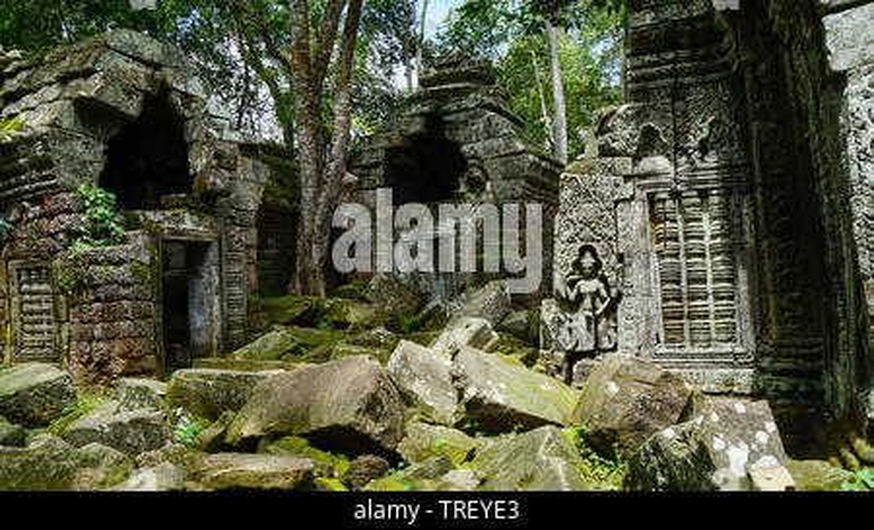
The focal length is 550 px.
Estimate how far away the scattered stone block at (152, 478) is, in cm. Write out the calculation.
Endpoints: (112, 487), (183, 486)
True size ≈ 37.6 cm
Size in the image = √((183 - 112)² + (487 - 486)²) = 71 px
Distance = focal length · true size / size in the image = 550 · 37.6 / 71 = 291.3 cm
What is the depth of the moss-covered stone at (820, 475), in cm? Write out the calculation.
Endpoints: (791, 475), (853, 475)
True size ≈ 31.8 cm
Size in the image = 853 - 791 = 62 px
Distance = focal length · true size / size in the image = 550 · 31.8 / 62 = 282.1 cm
